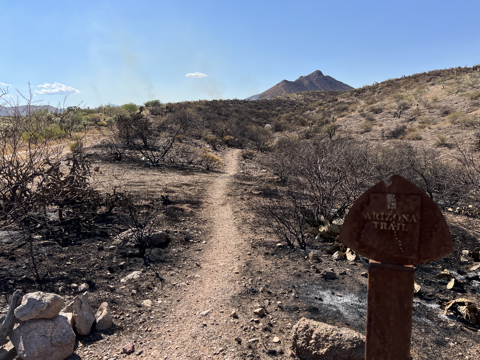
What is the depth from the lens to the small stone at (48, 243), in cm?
466.0
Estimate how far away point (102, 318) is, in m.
2.988
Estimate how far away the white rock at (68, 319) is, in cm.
279.5
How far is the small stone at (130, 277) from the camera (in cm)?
409.4
